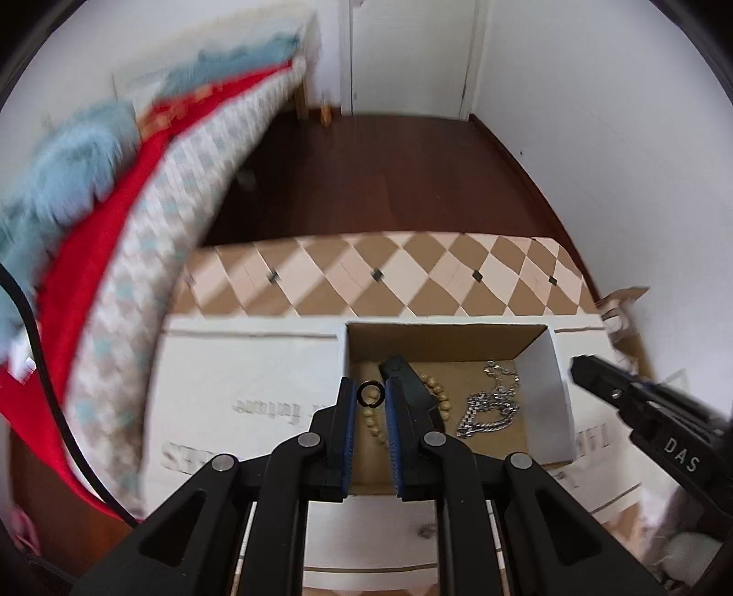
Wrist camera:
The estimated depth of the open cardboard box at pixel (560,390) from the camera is 18.1 cm.
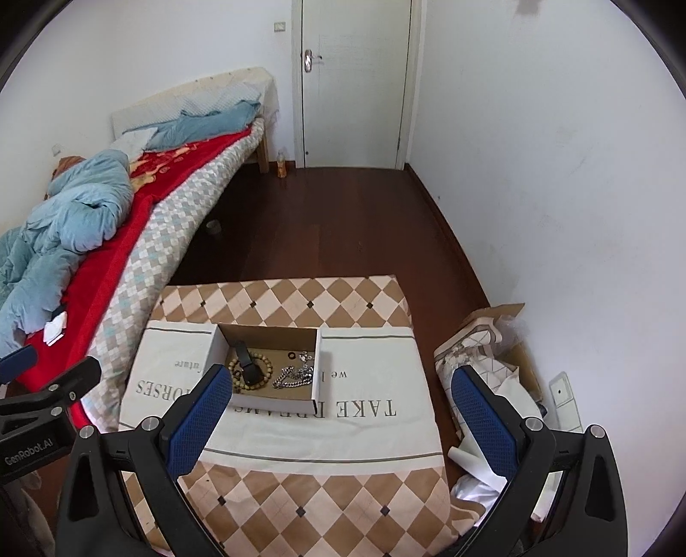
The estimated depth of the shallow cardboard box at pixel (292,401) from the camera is 33.3 cm.
